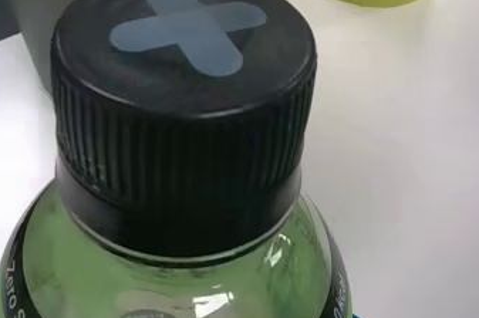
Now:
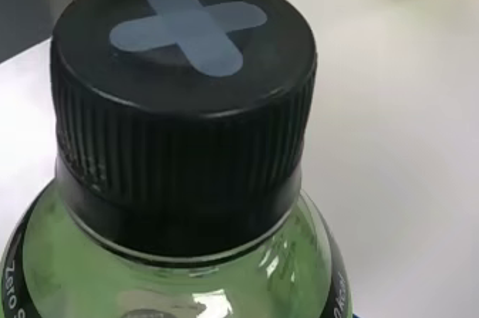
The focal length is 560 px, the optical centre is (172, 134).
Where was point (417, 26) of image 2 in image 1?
[380, 37]
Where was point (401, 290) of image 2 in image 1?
[363, 286]
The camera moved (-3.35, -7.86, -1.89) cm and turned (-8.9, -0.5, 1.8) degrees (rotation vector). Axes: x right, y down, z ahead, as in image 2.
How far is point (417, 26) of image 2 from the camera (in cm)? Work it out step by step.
Match in image 1: (380, 37)
Lens distortion: small
Corrected for the turn = (380, 37) rotated by (8.9, 0.5, -1.8) degrees = (390, -63)
Shift in y = -63 − 26 = -89 px
Pixels from centre = -63 − 134 = -197 px
Depth = (focal length × move down − pixels from centre × move ahead) ÷ shift = (560 × (-7.86) − (-197) × (-1.89)) ÷ (-89) = (-4401.6 − 372.33) ÷ (-89) = -4773.93 ÷ (-89) = 53.6 cm
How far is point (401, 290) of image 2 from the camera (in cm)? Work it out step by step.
Match in image 1: (363, 286)
Lens distortion: small
Corrected for the turn = (363, 286) rotated by (8.9, 0.5, -1.8) degrees = (366, 190)
Shift in y = 190 − 290 = -100 px
Pixels from centre = 190 − 134 = 56 px
Depth = (focal length × move down − pixels from centre × move ahead) ÷ shift = (560 × (-7.86) − 56 × (-1.89)) ÷ (-100) = (-4401.6 − (-105.84)) ÷ (-100) = -4295.76 ÷ (-100) = 43.0 cm
